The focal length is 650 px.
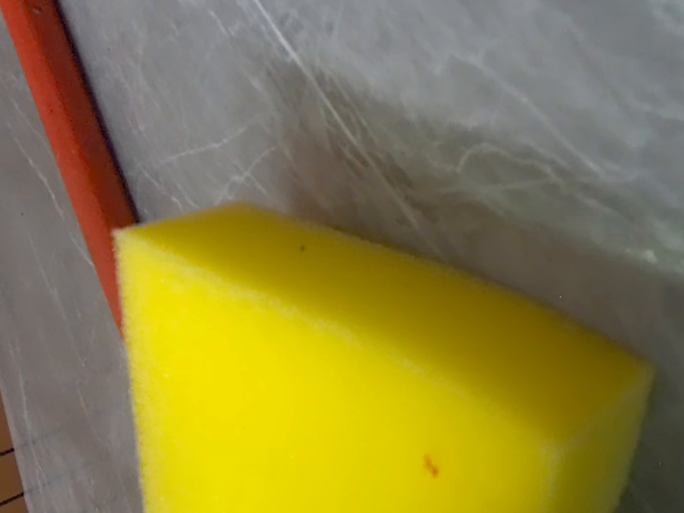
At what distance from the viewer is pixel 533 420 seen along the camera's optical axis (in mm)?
71

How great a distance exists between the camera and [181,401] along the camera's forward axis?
0.12 metres

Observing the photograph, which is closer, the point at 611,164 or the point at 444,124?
the point at 611,164

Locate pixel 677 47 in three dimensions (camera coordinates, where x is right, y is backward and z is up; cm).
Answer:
(3.8, -6.7, 2.3)

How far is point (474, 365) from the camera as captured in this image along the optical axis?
0.08 m

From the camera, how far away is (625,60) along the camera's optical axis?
72 mm

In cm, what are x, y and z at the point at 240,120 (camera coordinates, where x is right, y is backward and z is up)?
(-2.0, -14.9, 2.8)

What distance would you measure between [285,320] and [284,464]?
2.3 centimetres

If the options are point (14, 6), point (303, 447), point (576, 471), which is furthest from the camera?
point (14, 6)

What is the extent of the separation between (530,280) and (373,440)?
0.101 feet

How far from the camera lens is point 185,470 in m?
0.13

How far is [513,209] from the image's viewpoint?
9.2cm

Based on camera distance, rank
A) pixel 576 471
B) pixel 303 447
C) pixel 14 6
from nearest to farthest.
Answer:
pixel 576 471, pixel 303 447, pixel 14 6

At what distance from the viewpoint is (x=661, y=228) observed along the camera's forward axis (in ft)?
0.24

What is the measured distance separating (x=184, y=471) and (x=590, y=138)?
0.296ft

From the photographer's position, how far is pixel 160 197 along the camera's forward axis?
0.19 m

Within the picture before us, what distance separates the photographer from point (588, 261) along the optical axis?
3.28 inches

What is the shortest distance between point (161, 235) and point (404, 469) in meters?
0.06

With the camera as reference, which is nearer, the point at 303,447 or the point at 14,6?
the point at 303,447

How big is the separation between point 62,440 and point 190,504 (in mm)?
247

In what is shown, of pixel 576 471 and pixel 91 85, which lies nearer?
pixel 576 471

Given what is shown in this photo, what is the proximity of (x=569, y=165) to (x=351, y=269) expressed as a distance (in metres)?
0.04

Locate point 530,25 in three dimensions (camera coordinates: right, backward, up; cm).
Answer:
(2.5, -8.3, 2.9)
